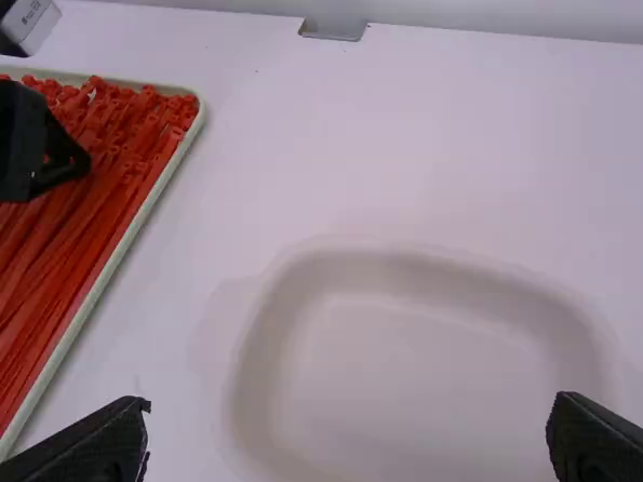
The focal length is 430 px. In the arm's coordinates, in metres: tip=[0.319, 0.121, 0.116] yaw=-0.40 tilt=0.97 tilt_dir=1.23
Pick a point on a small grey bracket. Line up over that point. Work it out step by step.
Small grey bracket: pixel (351, 30)
Spot straight below the gripper: (378, 467)
Gap right in the image ≈ -0.008 m
Gap up in the image ≈ 0.389 m
Image right, in the arm's axes = (cos(yaw), sin(yaw)) = (cos(-0.40), sin(-0.40)) = (0.921, -0.389)
Image up, in the arm's axes = (-sin(yaw), cos(yaw)) = (0.389, 0.921)
Move = gap right × image right + gap up × image up = -0.008 × (0.921, -0.389) + 0.389 × (0.389, 0.921) = (0.144, 0.361) m
Target = tip + move = (0.319, 0.121) + (0.144, 0.361) = (0.463, 0.482) m
Length of the move = √(0.144² + 0.361²) = 0.389 m
Lined up before the move (within 0.02 m)? 0.389 ≥ 0.02, so no
